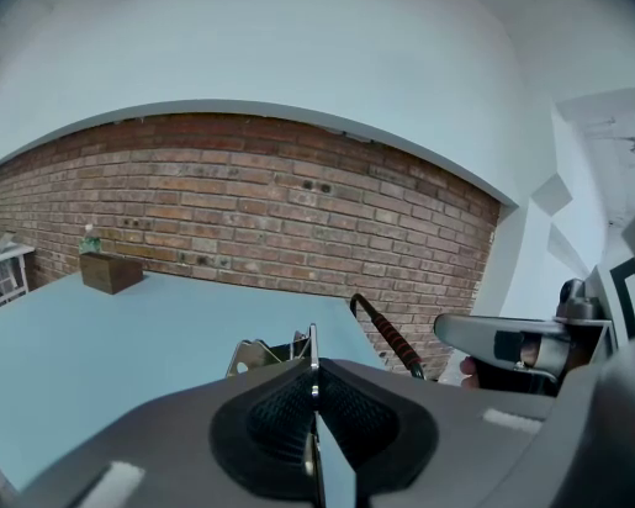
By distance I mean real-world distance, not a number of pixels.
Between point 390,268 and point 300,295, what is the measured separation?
42.2 cm

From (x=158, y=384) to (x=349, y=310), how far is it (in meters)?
0.621

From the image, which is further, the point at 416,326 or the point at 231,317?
the point at 416,326

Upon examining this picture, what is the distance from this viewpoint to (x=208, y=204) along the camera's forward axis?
25.66 inches

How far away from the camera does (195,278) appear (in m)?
0.693

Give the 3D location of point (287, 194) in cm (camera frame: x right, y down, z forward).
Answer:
(-11.2, -23.0, 69.1)

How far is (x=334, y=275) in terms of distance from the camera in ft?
2.559

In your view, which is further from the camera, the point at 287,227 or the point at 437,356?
the point at 437,356

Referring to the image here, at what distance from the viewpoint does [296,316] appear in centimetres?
58.1

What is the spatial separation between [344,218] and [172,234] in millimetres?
714

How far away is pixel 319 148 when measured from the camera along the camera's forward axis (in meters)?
0.674

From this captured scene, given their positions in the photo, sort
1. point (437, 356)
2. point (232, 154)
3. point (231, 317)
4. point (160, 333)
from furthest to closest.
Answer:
1. point (437, 356)
2. point (232, 154)
3. point (231, 317)
4. point (160, 333)

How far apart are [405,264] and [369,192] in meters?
0.368

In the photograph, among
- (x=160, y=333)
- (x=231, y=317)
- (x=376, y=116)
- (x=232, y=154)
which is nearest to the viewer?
(x=160, y=333)

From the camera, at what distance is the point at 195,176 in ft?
2.045

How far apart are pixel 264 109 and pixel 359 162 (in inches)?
15.90

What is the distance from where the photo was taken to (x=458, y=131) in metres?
0.597

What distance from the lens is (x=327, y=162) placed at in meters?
0.689

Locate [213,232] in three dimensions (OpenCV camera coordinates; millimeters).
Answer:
(-407, -89, 674)

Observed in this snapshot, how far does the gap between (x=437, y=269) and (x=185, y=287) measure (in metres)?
1.137

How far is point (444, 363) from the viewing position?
3.381 feet

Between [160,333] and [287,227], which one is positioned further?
[287,227]

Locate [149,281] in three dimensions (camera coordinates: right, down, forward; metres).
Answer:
(-0.652, 0.098, 0.568)
